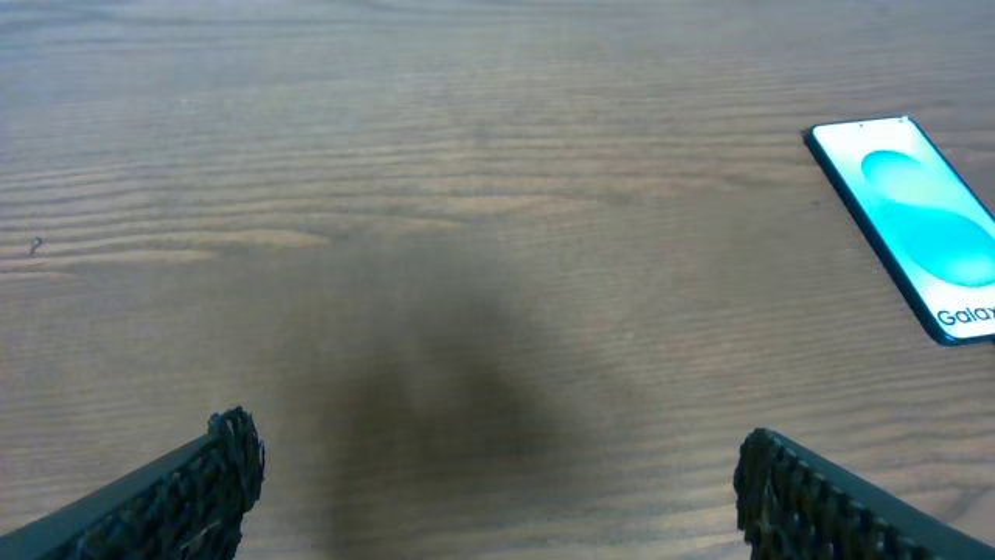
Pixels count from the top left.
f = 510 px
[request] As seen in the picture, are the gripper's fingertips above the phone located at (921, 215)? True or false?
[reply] False.
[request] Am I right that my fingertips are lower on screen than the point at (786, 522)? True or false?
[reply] False.
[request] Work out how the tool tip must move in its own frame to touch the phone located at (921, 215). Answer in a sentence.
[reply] Shift 24.6 centimeters right, 2.2 centimeters down and 20.9 centimeters forward.
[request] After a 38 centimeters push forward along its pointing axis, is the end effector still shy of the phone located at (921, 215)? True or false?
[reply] False
